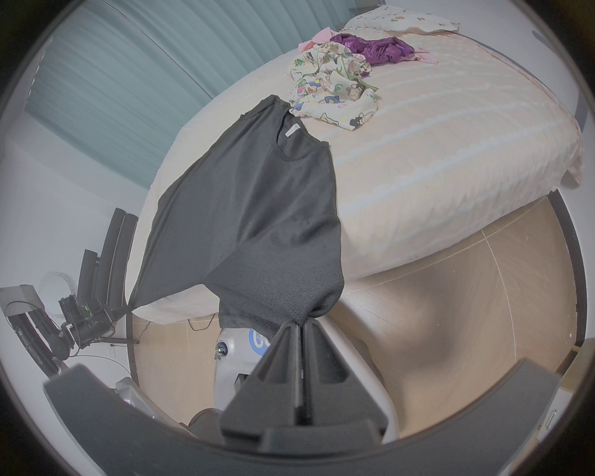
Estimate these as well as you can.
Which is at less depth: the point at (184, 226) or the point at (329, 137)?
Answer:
The point at (329, 137) is nearer the lens.
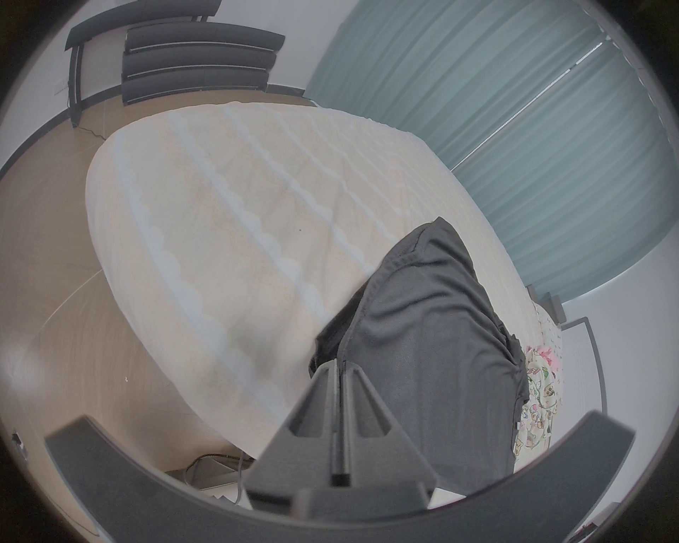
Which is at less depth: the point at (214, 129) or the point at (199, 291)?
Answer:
The point at (199, 291) is nearer the lens.
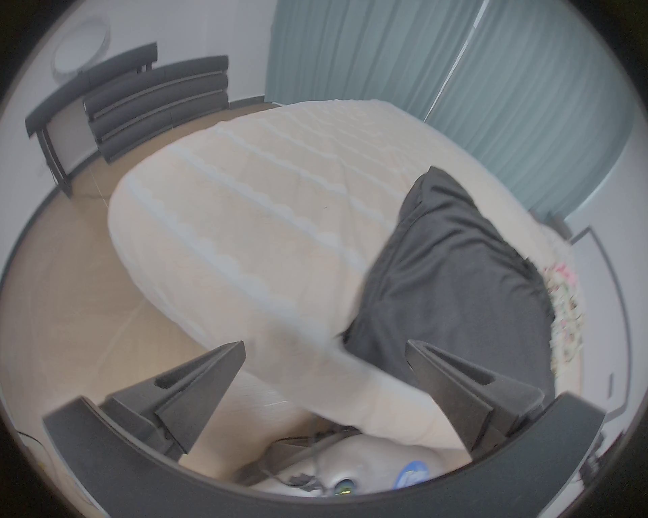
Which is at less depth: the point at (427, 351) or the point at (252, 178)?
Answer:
The point at (427, 351) is nearer the lens.
